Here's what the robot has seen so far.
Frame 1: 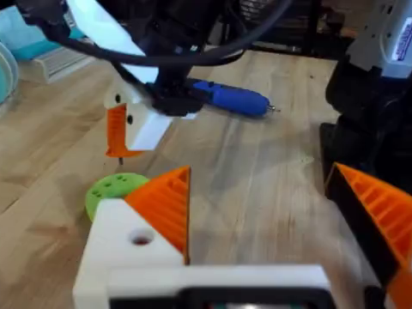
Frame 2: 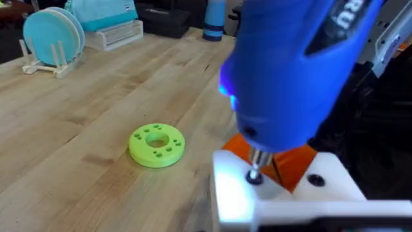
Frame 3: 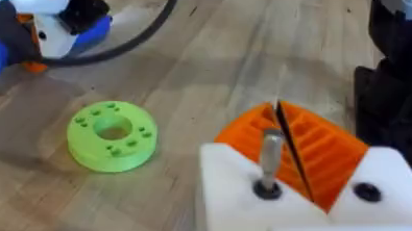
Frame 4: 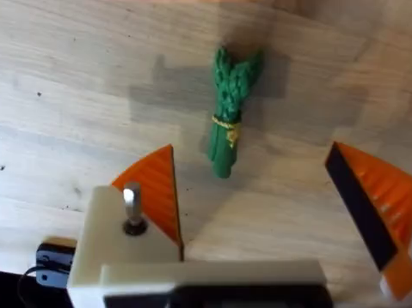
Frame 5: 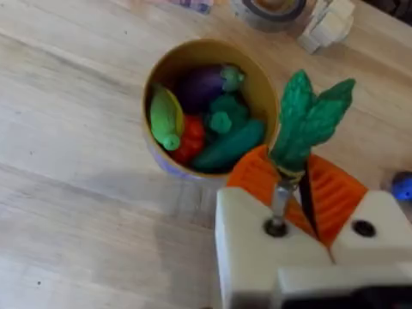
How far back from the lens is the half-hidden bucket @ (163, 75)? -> About 356 millimeters
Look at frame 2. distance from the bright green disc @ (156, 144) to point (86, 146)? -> About 110 millimeters
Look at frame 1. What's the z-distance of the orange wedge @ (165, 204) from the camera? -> About 155 millimeters
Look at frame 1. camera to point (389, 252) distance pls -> About 151 millimeters
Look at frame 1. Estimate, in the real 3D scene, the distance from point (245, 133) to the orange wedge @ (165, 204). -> About 409 millimeters
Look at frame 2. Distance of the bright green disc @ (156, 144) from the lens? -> About 392 millimeters
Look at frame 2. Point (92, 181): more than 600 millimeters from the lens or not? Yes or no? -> No
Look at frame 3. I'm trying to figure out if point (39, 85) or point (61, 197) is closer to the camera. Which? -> Point (61, 197)
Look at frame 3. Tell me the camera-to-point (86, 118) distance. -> About 379 millimeters
